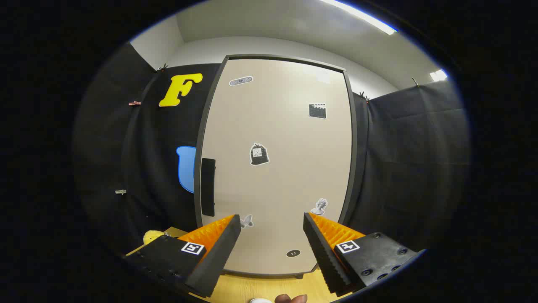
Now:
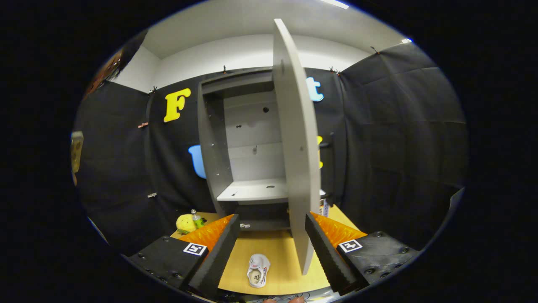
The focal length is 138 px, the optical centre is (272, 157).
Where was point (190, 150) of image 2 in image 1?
[178, 150]
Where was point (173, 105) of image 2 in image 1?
[177, 89]
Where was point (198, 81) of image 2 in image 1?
[216, 68]
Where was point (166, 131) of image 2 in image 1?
[157, 119]
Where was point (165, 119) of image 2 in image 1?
[161, 103]
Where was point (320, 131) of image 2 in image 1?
hidden
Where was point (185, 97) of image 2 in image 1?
[194, 83]
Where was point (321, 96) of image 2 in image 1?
hidden
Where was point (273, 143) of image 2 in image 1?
hidden
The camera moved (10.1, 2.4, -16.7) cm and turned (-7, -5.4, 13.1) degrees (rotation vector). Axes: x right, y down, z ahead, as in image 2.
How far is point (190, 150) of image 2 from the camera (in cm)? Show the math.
In image 1: (178, 150)
Lens distortion: too large to triangulate
Depth by eye ≈ 88.3 cm
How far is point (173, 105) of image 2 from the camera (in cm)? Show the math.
In image 1: (177, 89)
Lens distortion: too large to triangulate
Depth by eye ≈ 82.6 cm
